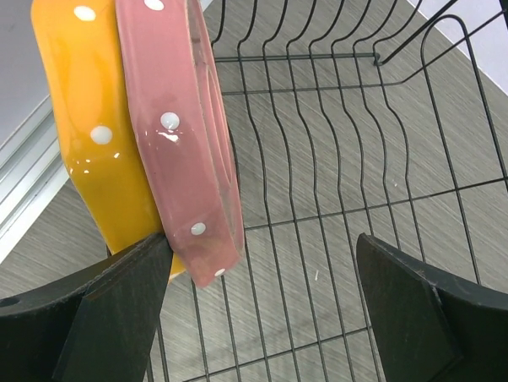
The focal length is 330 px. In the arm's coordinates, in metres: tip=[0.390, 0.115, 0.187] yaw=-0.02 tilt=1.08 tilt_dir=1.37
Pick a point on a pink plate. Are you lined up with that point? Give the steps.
Pink plate: pixel (177, 114)
Where the gripper would land if it went straight down: (207, 250)
Error right in the picture ~ -0.041 m
Error up in the picture ~ 0.047 m
Picture right, in the arm's axes = (cos(yaw), sin(yaw)) = (cos(-0.02), sin(-0.02)) = (1.000, -0.020)
Picture up, in the arm's axes = (-sin(yaw), cos(yaw)) = (0.020, 1.000)
Move = error right * picture right + error up * picture up = -0.041 * (1.000, -0.020) + 0.047 * (0.020, 1.000) = (-0.040, 0.048) m
New position = tip + move = (0.390, 0.115) + (-0.040, 0.048) = (0.350, 0.163) m
Distance to move = sqrt((-0.040)**2 + 0.048**2) = 0.062 m
Lined up (within 0.02 m)? 0.062 >= 0.02, so no
